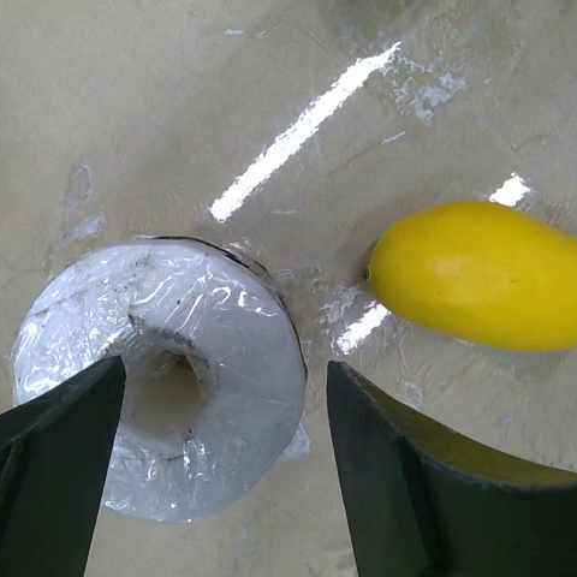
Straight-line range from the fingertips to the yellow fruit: 11.7 cm.
